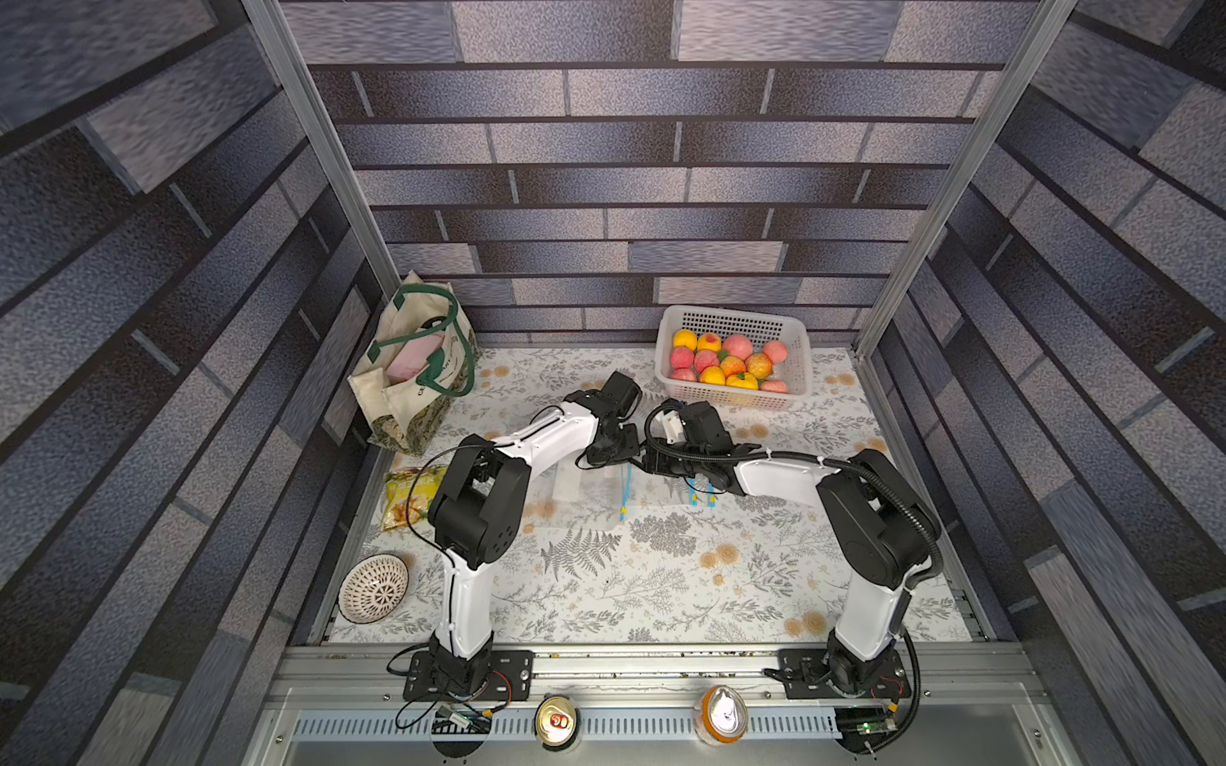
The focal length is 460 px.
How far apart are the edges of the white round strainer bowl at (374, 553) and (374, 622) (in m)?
0.114
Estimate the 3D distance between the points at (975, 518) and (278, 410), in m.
1.254
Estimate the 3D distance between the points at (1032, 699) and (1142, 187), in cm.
76.6
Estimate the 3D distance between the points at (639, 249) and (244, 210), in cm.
70.9
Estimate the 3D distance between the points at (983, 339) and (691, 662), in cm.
78.8
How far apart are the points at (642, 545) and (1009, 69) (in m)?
1.036
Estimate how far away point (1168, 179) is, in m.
0.563
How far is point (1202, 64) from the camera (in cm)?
52.7
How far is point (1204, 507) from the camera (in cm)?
53.6
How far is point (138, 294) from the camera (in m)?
0.527
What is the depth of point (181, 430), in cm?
58.3
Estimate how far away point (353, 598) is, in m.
0.805
